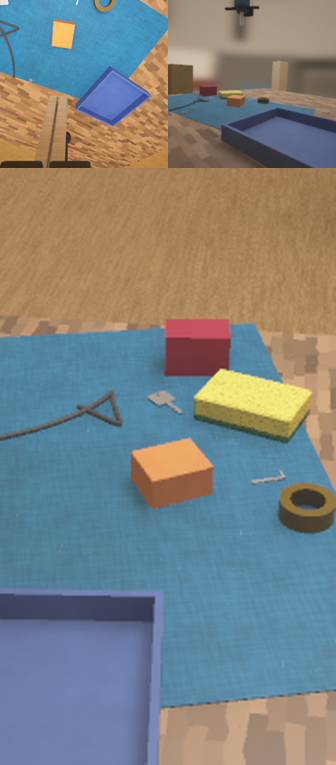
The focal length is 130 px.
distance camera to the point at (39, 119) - 54.1 cm.
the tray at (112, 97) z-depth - 50.7 cm.
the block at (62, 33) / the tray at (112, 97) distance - 30.1 cm.
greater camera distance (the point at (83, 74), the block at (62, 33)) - The point at (83, 74).
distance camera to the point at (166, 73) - 47.4 cm.
